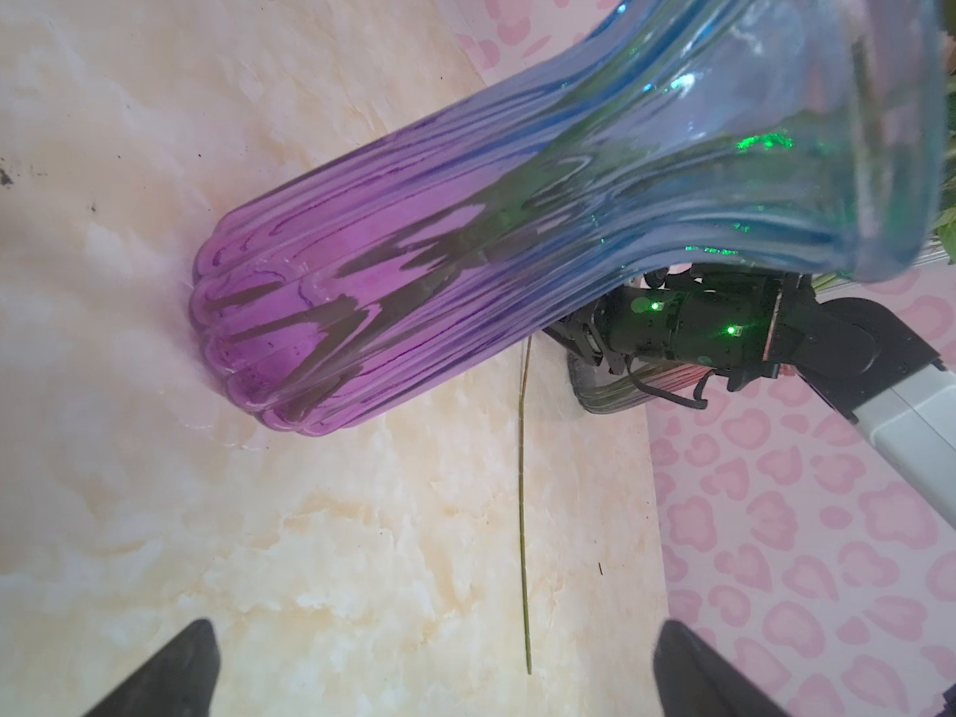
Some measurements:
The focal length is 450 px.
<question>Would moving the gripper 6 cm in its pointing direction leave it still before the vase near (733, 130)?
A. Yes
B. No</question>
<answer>B. No</answer>
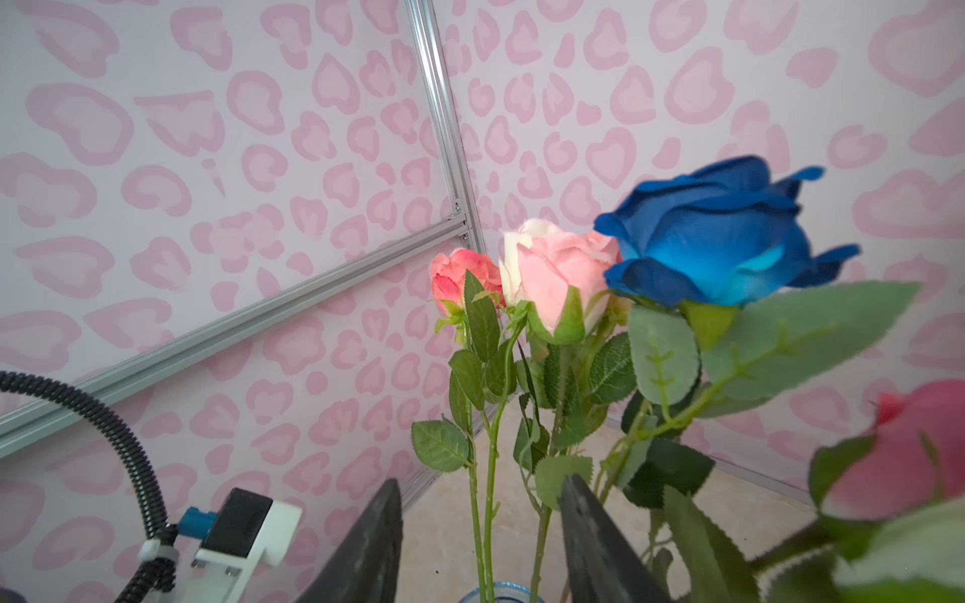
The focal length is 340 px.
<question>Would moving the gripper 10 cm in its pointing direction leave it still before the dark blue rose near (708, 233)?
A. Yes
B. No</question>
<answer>B. No</answer>
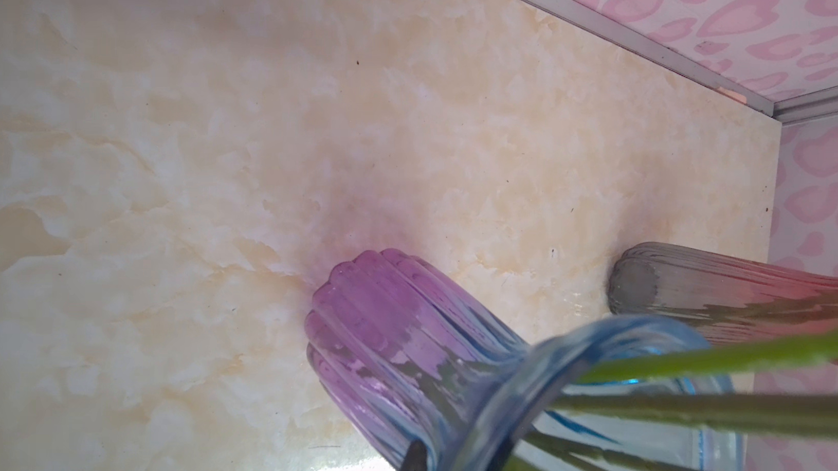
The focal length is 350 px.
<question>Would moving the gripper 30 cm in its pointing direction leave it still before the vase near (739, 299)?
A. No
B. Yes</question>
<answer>A. No</answer>
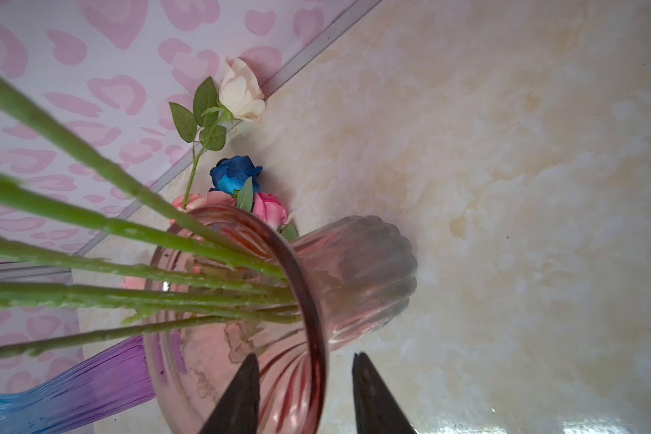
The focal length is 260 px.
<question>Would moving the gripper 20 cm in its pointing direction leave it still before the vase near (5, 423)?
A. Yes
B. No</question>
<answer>B. No</answer>
